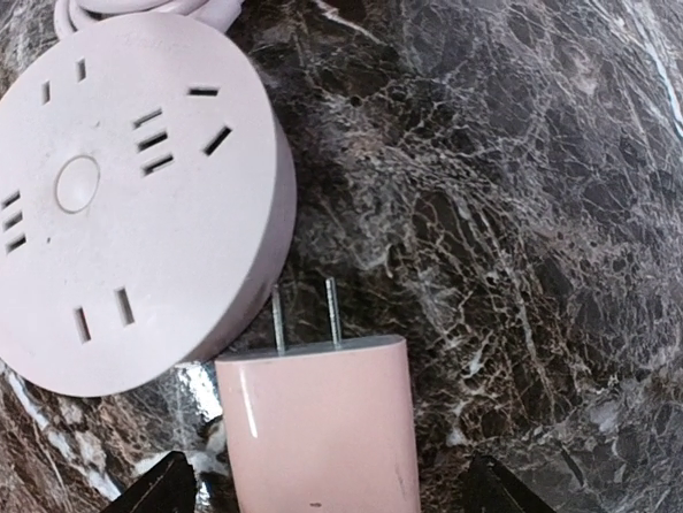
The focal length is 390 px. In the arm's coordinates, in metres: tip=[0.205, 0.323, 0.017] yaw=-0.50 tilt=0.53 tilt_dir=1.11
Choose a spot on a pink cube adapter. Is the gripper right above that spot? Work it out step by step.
Pink cube adapter: at (321, 420)
Going straight down, the gripper lands at: (331, 477)
Error right in the image ~ -0.001 m
Error up in the image ~ 0.022 m
Image right, in the arm's axes = (cos(yaw), sin(yaw)) = (cos(-0.50), sin(-0.50)) = (0.878, -0.479)
Image up, in the arm's axes = (-sin(yaw), cos(yaw)) = (0.479, 0.878)
Move = error right * image right + error up * image up = -0.001 * (0.878, -0.479) + 0.022 * (0.479, 0.878) = (0.010, 0.020) m
Goal = tip + move = (0.205, 0.323) + (0.010, 0.020) = (0.215, 0.343) m
Distance to move = sqrt(0.010**2 + 0.020**2) = 0.022 m
Lined up (within 0.02 m)? 0.022 >= 0.02, so no
